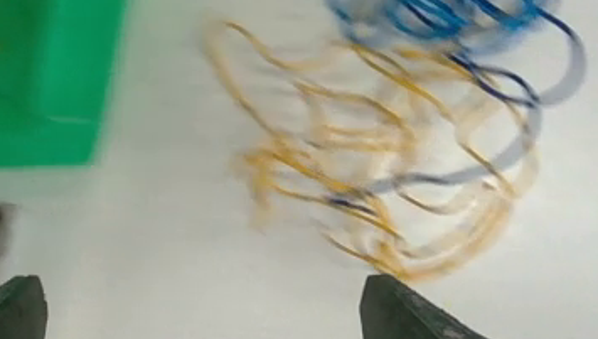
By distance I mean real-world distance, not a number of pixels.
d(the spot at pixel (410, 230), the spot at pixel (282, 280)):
5.3 cm
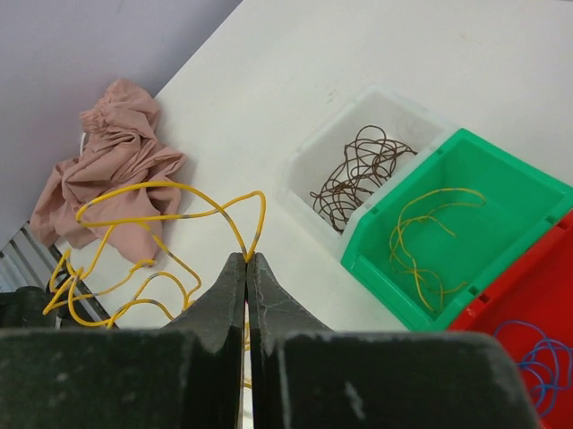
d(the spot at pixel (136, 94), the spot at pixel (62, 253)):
30.7 cm
